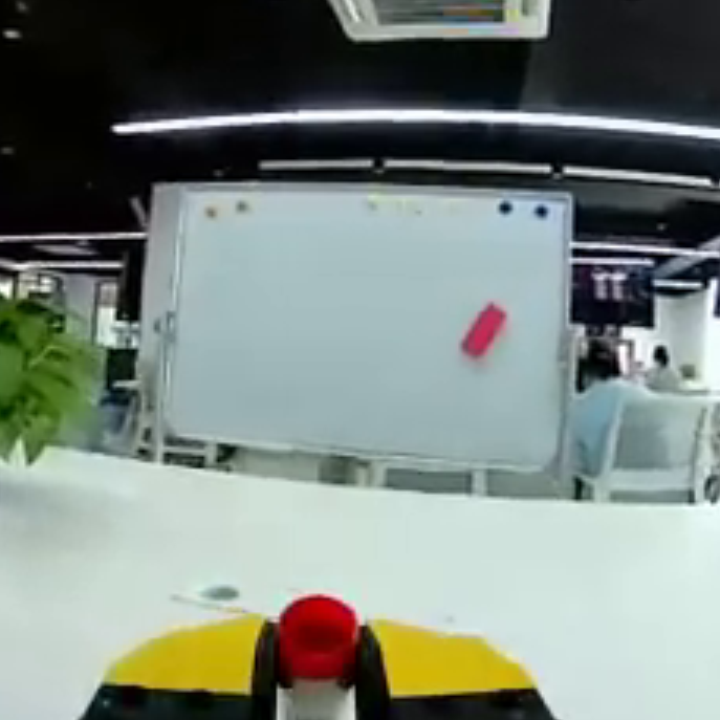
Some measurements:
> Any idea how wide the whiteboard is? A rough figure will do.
Close to 0.58 meters.
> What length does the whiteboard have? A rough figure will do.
around 0.88 meters
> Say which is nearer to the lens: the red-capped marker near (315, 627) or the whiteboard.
That's the red-capped marker.
